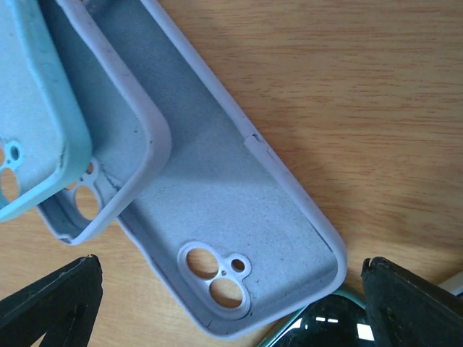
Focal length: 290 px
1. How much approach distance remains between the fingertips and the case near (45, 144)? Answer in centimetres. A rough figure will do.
4 cm.
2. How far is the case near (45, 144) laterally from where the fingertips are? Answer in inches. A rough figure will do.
3 in to the left.
